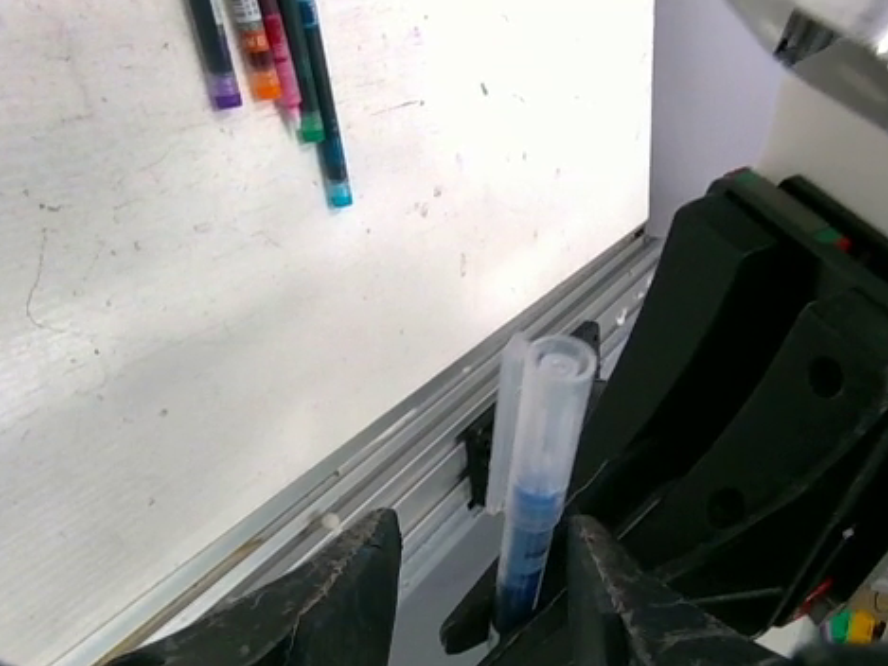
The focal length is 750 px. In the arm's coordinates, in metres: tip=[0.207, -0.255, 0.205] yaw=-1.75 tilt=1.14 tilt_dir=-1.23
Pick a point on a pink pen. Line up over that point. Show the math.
Pink pen: pixel (271, 17)
Spot straight below the gripper: (481, 529)
Gap right in the image ≈ 0.137 m, after correcting for the viewing angle (in raw pixels, the point is left of the landing spot)
Gap up in the image ≈ 0.113 m
Image right, in the arm's axes = (cos(yaw), sin(yaw)) = (cos(-1.75), sin(-1.75)) = (-0.178, -0.984)
Image up, in the arm's axes = (-sin(yaw), cos(yaw)) = (0.984, -0.178)
Move = gap right × image right + gap up × image up = 0.137 × (-0.178, -0.984) + 0.113 × (0.984, -0.178) = (0.087, -0.155) m
New position = tip + move = (0.207, -0.255) + (0.087, -0.155) = (0.294, -0.410) m
Distance to move = √(0.087² + (-0.155)²) = 0.178 m
Lined up before the move (within 0.02 m)? 0.178 ≥ 0.02, so no
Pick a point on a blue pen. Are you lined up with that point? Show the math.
Blue pen: pixel (330, 154)
Spot straight below the gripper: (481, 529)
Gap right in the image ≈ 0.169 m, after correcting for the viewing angle (in raw pixels, the point is left of the landing spot)
Gap up in the image ≈ 0.062 m
Image right, in the arm's axes = (cos(yaw), sin(yaw)) = (cos(-1.75), sin(-1.75)) = (-0.178, -0.984)
Image up, in the arm's axes = (-sin(yaw), cos(yaw)) = (0.984, -0.178)
Move = gap right × image right + gap up × image up = 0.169 × (-0.178, -0.984) + 0.062 × (0.984, -0.178) = (0.031, -0.177) m
New position = tip + move = (0.207, -0.255) + (0.031, -0.177) = (0.238, -0.432) m
Distance to move = √(0.031² + (-0.177)²) = 0.180 m
Lined up (within 0.02 m)? 0.180 ≥ 0.02, so no
